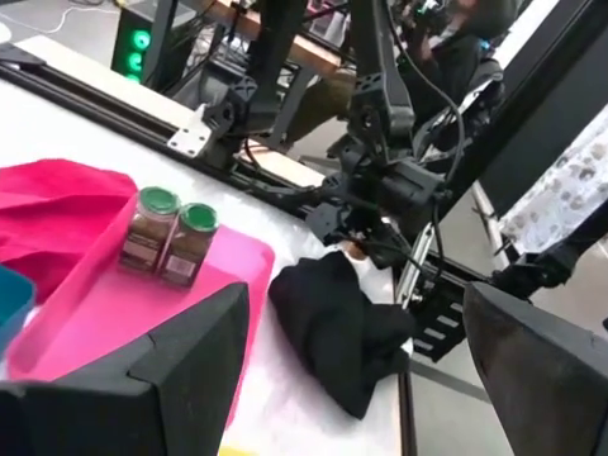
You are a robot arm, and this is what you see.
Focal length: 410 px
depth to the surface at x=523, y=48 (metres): 3.1
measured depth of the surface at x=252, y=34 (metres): 1.6
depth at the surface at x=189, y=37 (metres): 2.2
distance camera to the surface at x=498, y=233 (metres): 3.3
